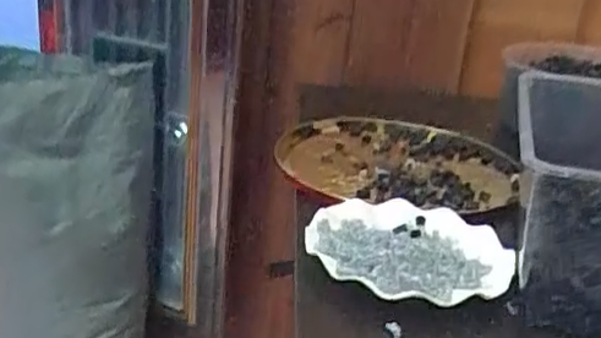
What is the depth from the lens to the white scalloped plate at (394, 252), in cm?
68.3
